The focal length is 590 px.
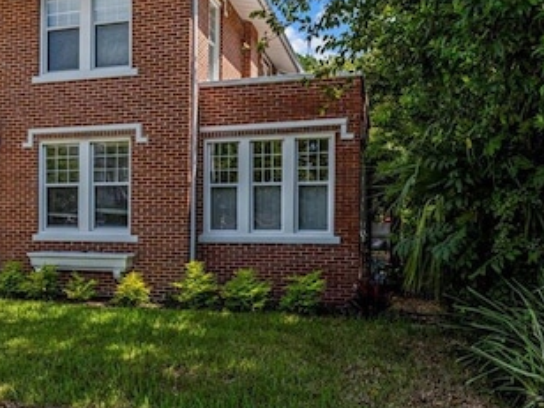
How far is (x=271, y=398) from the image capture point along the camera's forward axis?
16.5 feet

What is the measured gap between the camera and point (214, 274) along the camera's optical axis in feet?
34.7

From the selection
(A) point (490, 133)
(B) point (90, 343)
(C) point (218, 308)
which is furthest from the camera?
(C) point (218, 308)

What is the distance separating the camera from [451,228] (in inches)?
268

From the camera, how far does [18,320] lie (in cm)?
802

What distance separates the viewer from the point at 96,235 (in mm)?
10728

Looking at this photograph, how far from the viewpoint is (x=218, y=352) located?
258 inches

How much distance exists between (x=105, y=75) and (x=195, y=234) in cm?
338

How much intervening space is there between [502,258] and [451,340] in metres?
1.76

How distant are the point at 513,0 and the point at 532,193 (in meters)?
2.25

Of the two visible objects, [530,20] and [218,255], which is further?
[218,255]

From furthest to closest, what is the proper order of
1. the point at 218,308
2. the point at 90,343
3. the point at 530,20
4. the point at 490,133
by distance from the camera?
the point at 218,308 → the point at 90,343 → the point at 490,133 → the point at 530,20

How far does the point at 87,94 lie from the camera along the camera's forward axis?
426 inches

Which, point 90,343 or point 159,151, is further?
point 159,151

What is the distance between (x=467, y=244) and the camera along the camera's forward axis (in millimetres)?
6601

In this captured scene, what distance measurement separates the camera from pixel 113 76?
1074 cm

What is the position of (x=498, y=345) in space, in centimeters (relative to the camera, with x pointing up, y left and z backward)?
(-124, -195, -545)

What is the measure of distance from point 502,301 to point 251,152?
5.67 meters

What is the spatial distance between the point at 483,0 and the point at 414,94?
125 cm

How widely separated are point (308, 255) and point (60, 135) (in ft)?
16.9

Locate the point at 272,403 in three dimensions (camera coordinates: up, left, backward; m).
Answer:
(-1.65, 0.00, -4.87)

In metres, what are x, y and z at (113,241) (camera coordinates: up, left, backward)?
(-0.69, 2.93, -10.66)

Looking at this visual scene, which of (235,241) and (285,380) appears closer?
(285,380)
